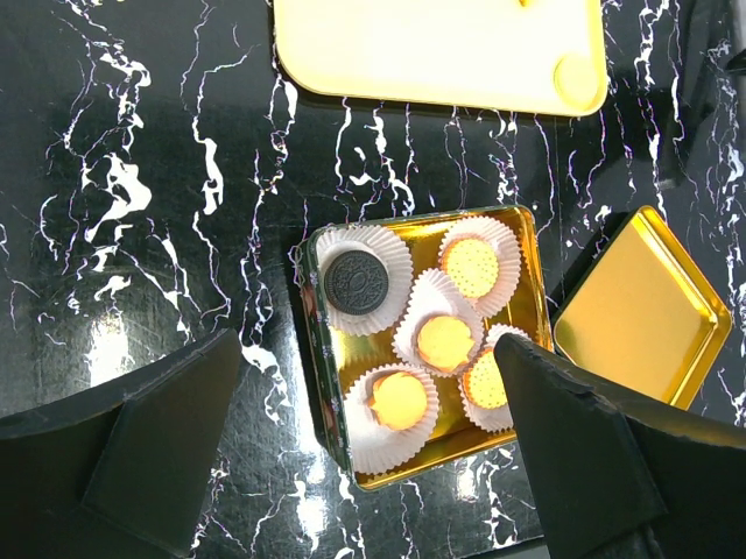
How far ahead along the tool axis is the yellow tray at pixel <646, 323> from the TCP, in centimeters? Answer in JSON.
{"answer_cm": 18}
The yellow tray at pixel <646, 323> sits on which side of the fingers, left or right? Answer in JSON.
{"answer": "right"}
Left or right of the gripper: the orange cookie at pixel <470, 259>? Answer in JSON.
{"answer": "right"}
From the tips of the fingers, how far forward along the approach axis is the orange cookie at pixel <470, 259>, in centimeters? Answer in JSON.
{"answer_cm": 17}
